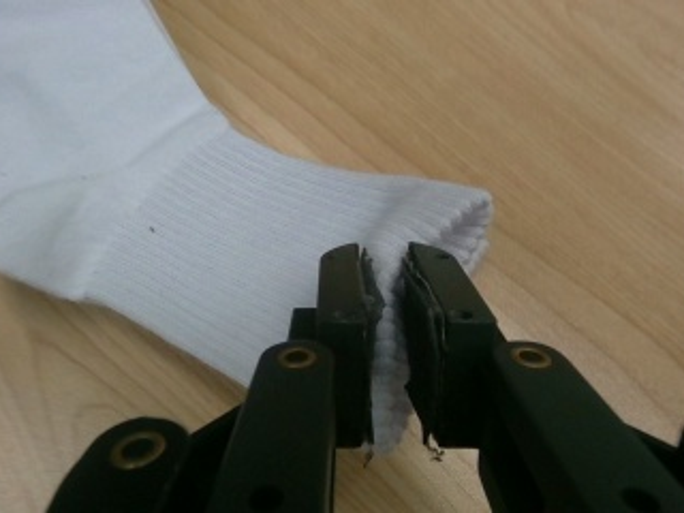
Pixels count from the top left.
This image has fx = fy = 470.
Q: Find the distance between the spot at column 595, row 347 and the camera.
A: The spot at column 595, row 347 sits about 13.9 cm away.
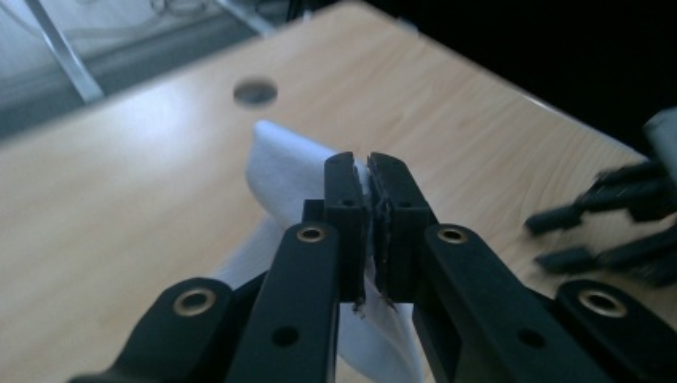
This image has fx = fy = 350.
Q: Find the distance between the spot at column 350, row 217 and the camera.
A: The spot at column 350, row 217 sits about 8.4 cm away.
